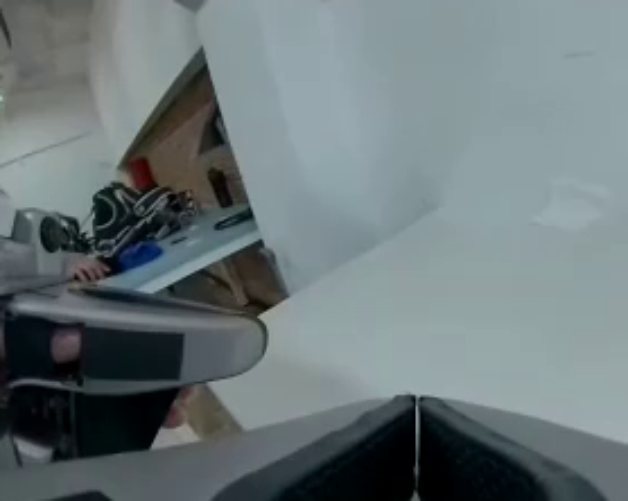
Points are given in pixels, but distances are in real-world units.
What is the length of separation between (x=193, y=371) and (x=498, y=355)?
276mm

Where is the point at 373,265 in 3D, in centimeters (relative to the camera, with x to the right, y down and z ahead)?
(10.0, 2.6, 57.7)

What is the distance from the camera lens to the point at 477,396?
25.9 centimetres

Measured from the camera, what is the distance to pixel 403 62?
2.128 ft

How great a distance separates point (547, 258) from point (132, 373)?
479mm

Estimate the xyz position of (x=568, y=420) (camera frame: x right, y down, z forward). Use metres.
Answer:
(0.182, 0.137, 0.197)

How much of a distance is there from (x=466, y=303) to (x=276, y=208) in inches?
27.61

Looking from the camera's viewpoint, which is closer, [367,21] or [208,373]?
[208,373]

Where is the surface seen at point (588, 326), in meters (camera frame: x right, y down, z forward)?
(0.268, 0.083, 0.265)

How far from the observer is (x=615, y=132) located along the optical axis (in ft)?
1.21

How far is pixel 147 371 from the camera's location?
12.6cm

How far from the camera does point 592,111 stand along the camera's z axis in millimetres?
386

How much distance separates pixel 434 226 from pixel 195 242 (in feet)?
3.00

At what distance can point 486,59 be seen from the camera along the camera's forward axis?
0.50 m

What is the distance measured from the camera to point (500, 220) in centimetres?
57.1

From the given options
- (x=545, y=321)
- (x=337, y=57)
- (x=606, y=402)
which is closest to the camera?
(x=606, y=402)

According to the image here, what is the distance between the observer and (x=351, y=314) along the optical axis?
45.7 cm

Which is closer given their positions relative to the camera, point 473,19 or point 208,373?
point 208,373

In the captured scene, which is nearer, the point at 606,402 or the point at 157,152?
the point at 606,402

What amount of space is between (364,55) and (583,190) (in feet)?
1.88

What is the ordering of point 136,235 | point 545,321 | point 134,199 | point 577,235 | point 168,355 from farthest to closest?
1. point 134,199
2. point 136,235
3. point 577,235
4. point 545,321
5. point 168,355

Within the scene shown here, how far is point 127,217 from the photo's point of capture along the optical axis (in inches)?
61.15

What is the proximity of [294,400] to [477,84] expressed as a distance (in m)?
0.59
